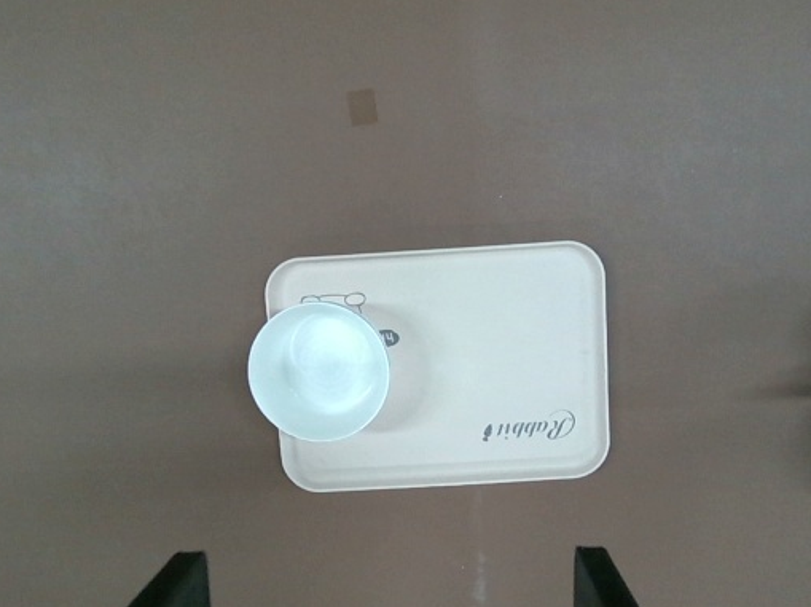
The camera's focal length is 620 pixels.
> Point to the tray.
column 524, row 352
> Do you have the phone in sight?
Nope
